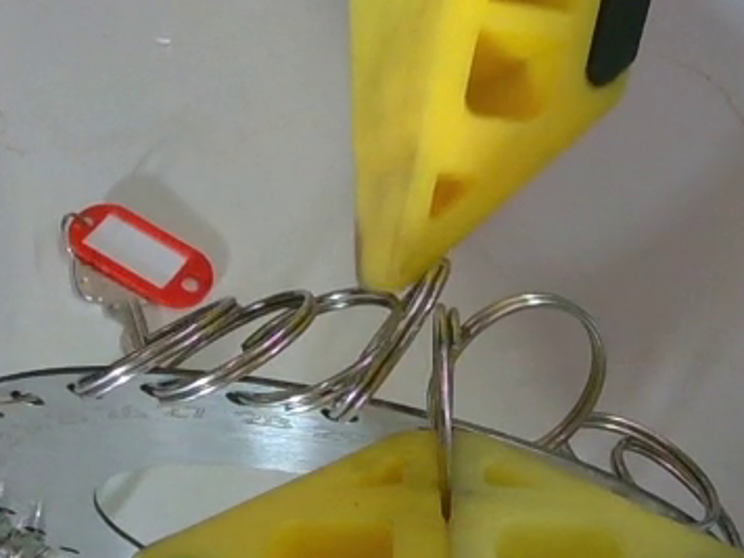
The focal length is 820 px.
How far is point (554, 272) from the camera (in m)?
0.30
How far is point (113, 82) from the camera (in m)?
0.31
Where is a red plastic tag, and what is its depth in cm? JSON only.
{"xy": [157, 266], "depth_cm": 25.9}
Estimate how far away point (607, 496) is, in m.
0.07
